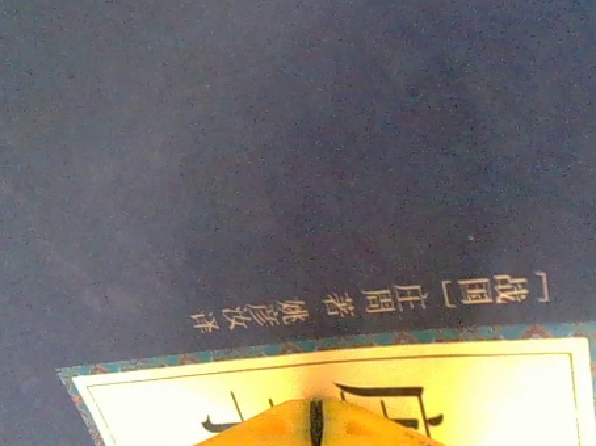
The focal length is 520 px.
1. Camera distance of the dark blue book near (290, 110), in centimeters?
Roughly 7.9 centimeters.
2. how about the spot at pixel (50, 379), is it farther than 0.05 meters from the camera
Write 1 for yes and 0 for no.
1
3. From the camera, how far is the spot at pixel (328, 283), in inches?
Looks like 3.5 inches.
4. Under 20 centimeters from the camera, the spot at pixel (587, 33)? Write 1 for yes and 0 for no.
1
